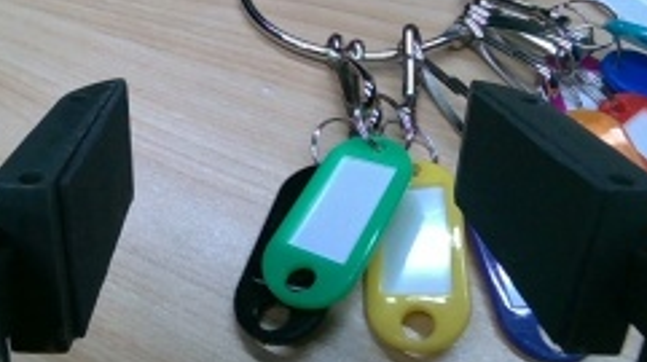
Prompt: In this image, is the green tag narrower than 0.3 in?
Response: No.

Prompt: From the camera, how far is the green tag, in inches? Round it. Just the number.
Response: 5

